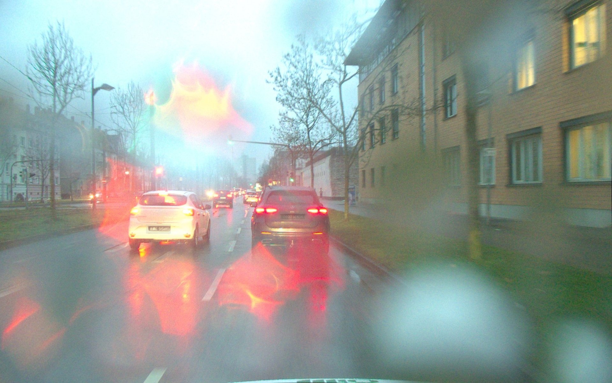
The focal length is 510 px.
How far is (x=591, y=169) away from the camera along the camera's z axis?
16.9 m

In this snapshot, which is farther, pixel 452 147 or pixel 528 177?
pixel 452 147

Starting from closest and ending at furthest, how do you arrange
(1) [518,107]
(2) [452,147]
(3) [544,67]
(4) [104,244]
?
1. (4) [104,244]
2. (3) [544,67]
3. (1) [518,107]
4. (2) [452,147]

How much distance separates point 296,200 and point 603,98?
1033 cm

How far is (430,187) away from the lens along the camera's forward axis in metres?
30.7

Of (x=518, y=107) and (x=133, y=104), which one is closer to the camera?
(x=518, y=107)

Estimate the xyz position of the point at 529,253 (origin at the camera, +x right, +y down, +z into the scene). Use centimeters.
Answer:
(436, 124, 1027)

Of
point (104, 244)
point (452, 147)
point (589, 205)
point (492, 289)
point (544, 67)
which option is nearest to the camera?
point (492, 289)

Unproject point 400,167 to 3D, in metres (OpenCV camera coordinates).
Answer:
(6.41, -1.45, 37.03)

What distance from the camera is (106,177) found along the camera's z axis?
6715 cm

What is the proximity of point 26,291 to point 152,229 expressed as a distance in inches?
191

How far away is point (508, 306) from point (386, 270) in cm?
371

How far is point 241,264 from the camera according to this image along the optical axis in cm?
1109

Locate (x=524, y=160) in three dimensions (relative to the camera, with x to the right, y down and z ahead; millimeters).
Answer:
(8553, -1075, 20580)

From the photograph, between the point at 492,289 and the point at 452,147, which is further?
the point at 452,147

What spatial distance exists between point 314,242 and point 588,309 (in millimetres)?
6295

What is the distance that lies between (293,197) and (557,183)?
35.8 feet

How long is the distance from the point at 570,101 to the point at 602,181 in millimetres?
2766

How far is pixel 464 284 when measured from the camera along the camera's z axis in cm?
759

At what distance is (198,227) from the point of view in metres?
12.9

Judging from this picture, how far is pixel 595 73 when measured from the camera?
15764mm

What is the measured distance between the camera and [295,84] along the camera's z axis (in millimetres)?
23523

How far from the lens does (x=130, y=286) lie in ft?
41.0
